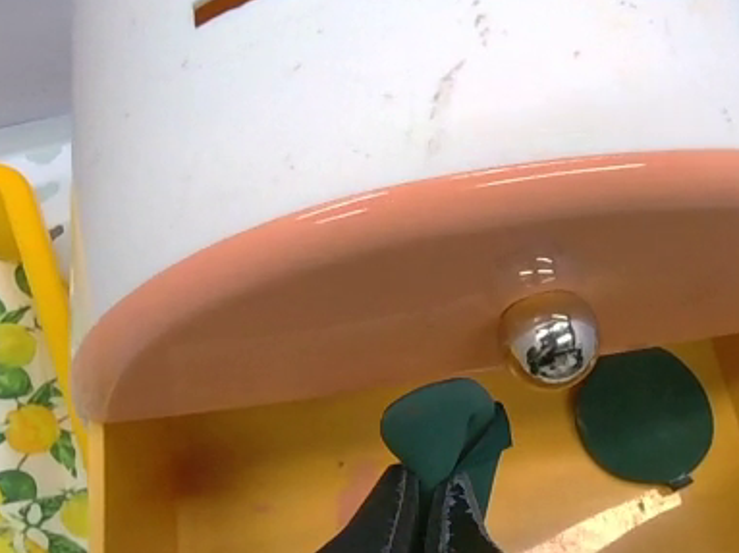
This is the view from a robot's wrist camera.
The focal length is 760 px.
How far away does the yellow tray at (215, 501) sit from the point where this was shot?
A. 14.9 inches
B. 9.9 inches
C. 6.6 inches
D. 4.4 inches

B. 9.9 inches

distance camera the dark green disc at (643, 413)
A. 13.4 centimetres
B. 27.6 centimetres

B. 27.6 centimetres

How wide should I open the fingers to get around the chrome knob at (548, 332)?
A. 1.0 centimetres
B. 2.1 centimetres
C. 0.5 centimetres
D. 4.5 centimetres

B. 2.1 centimetres

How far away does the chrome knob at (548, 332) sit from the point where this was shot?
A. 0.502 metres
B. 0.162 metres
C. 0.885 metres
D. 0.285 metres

B. 0.162 metres

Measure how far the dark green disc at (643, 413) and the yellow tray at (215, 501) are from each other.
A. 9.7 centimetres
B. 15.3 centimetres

B. 15.3 centimetres

